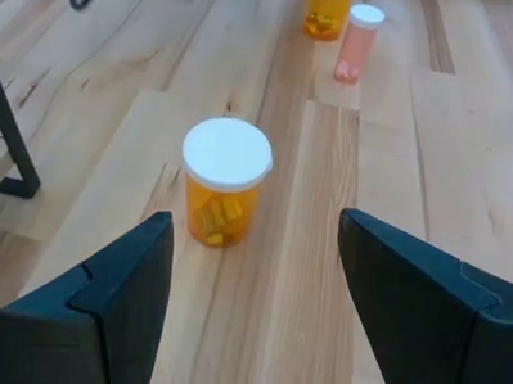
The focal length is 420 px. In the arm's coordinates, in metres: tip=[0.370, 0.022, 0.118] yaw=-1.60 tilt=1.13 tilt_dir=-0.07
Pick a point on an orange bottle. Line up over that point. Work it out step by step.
Orange bottle: at (223, 183)
Going straight down, the gripper lands at: (217, 380)
Offset right in the image ≈ -0.002 m
Offset up in the image ≈ 0.066 m
Image right, in the arm's axes = (cos(yaw), sin(yaw)) = (cos(-1.60), sin(-1.60)) = (-0.029, -1.000)
Image up, in the arm's axes = (-sin(yaw), cos(yaw)) = (1.000, -0.029)
Move = offset right × image right + offset up × image up = -0.002 × (-0.029, -1.000) + 0.066 × (1.000, -0.029) = (0.066, 0.000) m
Target = tip + move = (0.370, 0.022) + (0.066, 0.000) = (0.436, 0.022) m
Length of the move = √(0.066² + 0.000²) = 0.066 m
Lined up already (within 0.02 m)? 0.066 ≥ 0.02, so no
